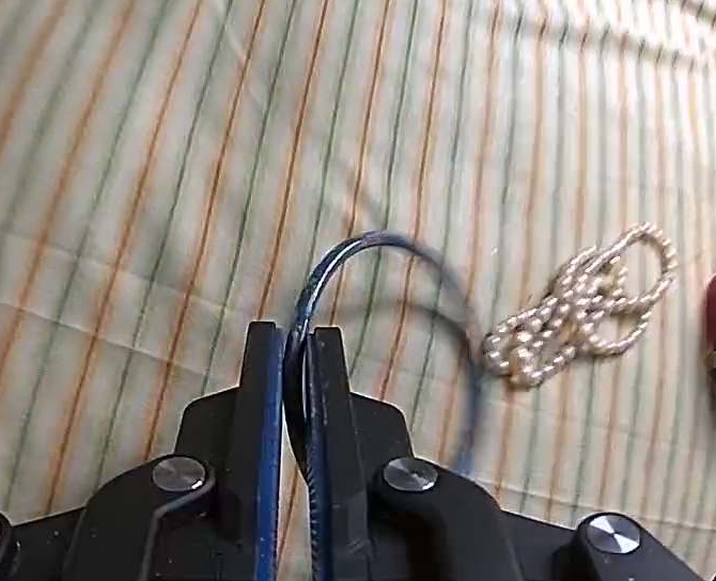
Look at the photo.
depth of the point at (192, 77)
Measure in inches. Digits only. 6.4
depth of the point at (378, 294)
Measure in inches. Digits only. 6.7
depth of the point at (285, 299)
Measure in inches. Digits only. 6.3
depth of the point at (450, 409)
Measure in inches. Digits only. 6.7
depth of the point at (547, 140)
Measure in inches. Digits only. 7.8
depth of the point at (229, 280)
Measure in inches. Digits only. 6.2
